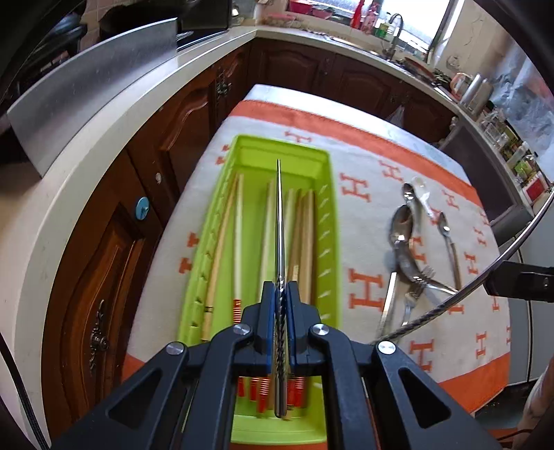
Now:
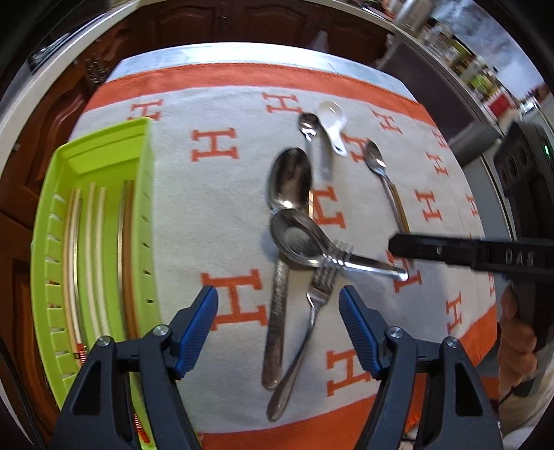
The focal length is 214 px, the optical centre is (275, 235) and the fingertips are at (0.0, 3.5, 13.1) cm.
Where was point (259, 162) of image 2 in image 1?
[382, 208]
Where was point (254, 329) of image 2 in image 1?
[376, 313]
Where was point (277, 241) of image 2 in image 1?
[399, 258]
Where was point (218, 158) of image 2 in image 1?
[358, 197]
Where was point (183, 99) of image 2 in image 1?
[327, 144]
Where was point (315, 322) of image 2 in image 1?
[408, 318]
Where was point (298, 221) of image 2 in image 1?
[406, 252]
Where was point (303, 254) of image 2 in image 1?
[408, 272]
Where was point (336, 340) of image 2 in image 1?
[417, 334]
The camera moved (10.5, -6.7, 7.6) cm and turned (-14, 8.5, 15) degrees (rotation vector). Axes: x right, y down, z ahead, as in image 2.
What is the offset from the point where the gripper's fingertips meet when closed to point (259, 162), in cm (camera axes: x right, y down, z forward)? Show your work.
Match in image 1: (382, 208)
Lens distortion: too large to triangulate
Depth by eye ≈ 19.8 cm
Right of the camera ≈ -1.6 cm
Down from the camera ≈ -7.0 cm
From the fingertips = (right, down, depth) − fingertips = (-1.6, -7.0, 19.8) − (0.0, 3.5, 13.1) = (-1.6, -10.5, 6.7) cm
Between the fingers? no
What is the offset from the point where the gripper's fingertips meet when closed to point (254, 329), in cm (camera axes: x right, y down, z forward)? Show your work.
Match in image 1: (376, 313)
Lens distortion: large, but it mostly cancels out here
Corrected for the turn = (376, 313) rotated by (14, -8.5, -15) degrees = (345, 234)
Shift in y = 234 − 329 = -95 px
Pixels from centre = 234 − 235 = -1 px
Depth = (focal length × move down − pixels from centre × move ahead) / shift = (214 × (-6.7) − (-1) × 7.6) / (-95) = (-1433.8 − (-7.6)) / (-95) = -1426.2 / (-95) = 15.0 cm
Right of the camera ≈ -1.6 cm
Down from the camera ≈ 7.1 cm
From the fingertips = (right, down, depth) − fingertips = (-1.6, 7.1, 15.0) − (0.0, 3.5, 13.1) = (-1.6, 3.6, 1.9) cm
Between the fingers? no
